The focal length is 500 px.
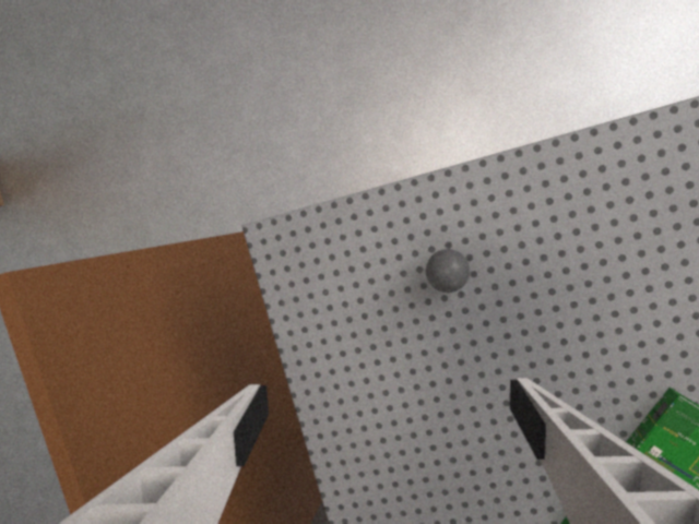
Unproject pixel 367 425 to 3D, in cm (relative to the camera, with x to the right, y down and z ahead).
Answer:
(1.9, 16.6, 50.5)

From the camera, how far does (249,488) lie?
2.369 ft

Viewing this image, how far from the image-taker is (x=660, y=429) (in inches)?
16.31

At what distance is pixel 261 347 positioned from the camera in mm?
855

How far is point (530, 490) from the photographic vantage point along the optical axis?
47.3 centimetres

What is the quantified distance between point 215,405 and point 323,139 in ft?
2.981

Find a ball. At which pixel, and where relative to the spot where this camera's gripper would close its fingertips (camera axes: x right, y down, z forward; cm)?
[447,271], offset (7.4, -2.9, 28.9)

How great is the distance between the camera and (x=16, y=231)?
5.619 feet

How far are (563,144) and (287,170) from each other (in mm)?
1104

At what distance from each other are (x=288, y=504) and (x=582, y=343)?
0.581m

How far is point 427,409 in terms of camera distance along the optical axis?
487 millimetres

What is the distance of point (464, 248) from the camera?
0.456 meters

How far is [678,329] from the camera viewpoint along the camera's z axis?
41.9cm

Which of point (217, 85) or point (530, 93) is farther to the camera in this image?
point (217, 85)

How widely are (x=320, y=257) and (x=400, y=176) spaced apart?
0.928 meters

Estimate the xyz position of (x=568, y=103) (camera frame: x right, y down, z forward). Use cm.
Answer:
(56.3, -40.9, 124.1)
